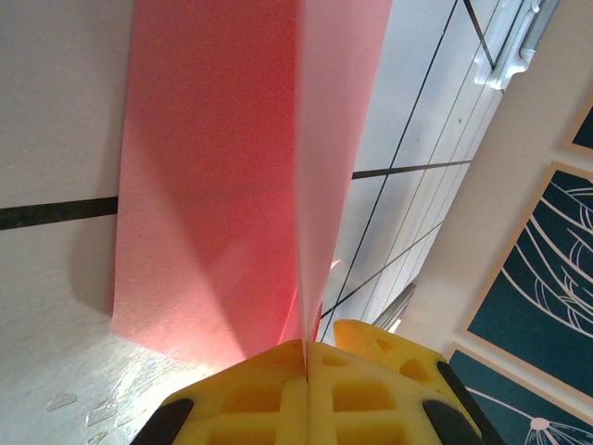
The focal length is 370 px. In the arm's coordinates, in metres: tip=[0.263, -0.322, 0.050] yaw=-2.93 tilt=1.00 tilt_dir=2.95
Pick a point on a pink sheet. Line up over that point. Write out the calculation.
Pink sheet: pixel (207, 245)
Where the gripper would land: (198, 288)
Error right in the image ≈ 0.008 m
Error up in the image ≈ 0.013 m
Image right, in the arm's axes = (cos(yaw), sin(yaw)) = (cos(-2.93), sin(-2.93)) = (-0.978, -0.210)
Image up, in the arm's axes = (-sin(yaw), cos(yaw)) = (0.210, -0.978)
Move = error right * image right + error up * image up = 0.008 * (-0.978, -0.210) + 0.013 * (0.210, -0.978) = (-0.005, -0.014) m
Target = tip + move = (0.263, -0.322) + (-0.005, -0.014) = (0.258, -0.336) m
Distance to move = sqrt((-0.005)^2 + (-0.014)^2) = 0.015 m
Lined up already (within 0.02 m)? 0.015 < 0.02, so yes
